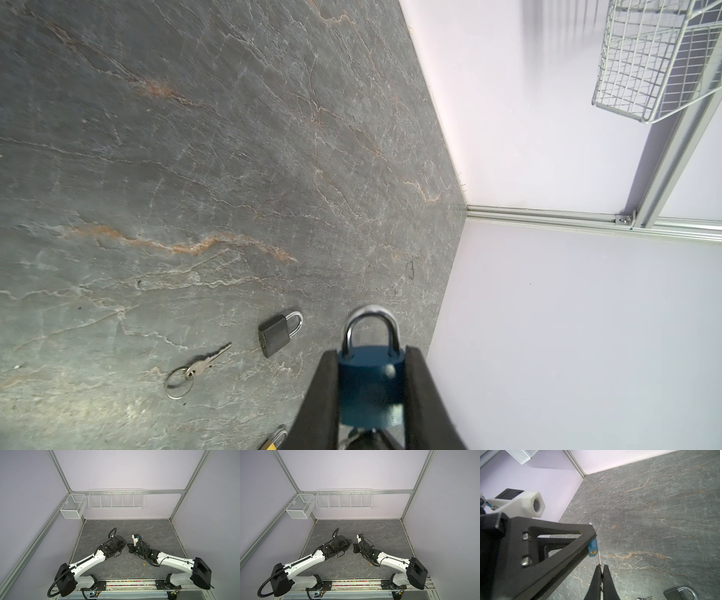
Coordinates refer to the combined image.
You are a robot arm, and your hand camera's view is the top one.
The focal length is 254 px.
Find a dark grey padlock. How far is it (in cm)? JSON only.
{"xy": [278, 334], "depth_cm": 27.1}
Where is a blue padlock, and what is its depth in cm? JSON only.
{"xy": [369, 385], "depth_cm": 7.5}
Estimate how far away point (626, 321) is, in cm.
54.4
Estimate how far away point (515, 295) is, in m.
0.655
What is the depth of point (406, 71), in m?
0.440
